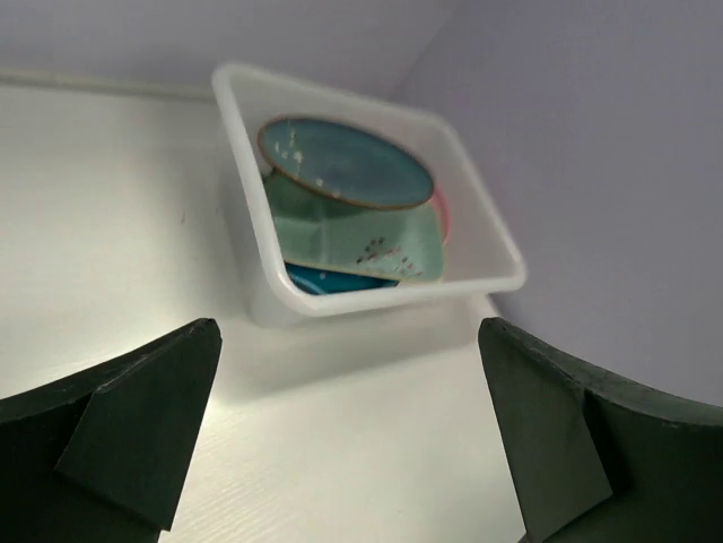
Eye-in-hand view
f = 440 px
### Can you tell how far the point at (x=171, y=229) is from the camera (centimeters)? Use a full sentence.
The point at (x=171, y=229) is at a depth of 49.7 centimeters.

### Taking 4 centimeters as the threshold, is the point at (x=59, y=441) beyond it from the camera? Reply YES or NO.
YES

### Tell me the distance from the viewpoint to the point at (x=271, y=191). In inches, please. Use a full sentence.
The range from the camera to the point at (x=271, y=191) is 19.6 inches.

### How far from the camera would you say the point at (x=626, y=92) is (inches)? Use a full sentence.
Measured from the camera, the point at (x=626, y=92) is 22.5 inches away.

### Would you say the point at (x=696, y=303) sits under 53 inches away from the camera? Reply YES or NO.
YES

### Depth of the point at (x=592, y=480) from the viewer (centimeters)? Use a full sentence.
Along the camera's viewing axis, the point at (x=592, y=480) is 7.8 centimeters out.

